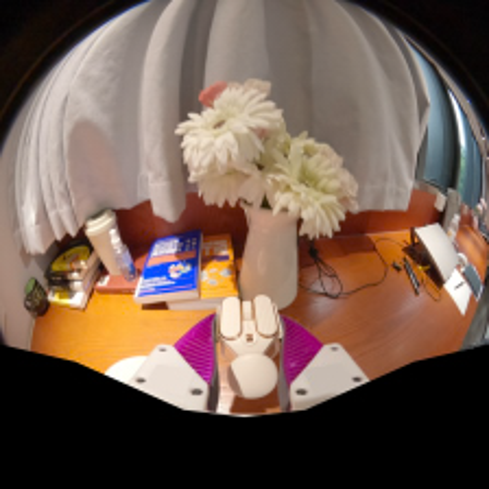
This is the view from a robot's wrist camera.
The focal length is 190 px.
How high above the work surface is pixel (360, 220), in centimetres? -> around 5.9 cm
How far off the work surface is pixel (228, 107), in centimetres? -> around 35.1 cm
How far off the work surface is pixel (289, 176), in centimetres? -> around 27.5 cm
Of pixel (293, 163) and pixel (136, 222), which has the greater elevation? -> pixel (293, 163)
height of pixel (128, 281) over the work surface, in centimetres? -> around 2.6 cm
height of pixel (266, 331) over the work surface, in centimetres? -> around 21.3 cm
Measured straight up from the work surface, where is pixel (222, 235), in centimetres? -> around 4.5 cm
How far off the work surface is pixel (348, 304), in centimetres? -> around 0.0 cm
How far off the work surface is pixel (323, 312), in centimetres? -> around 0.0 cm
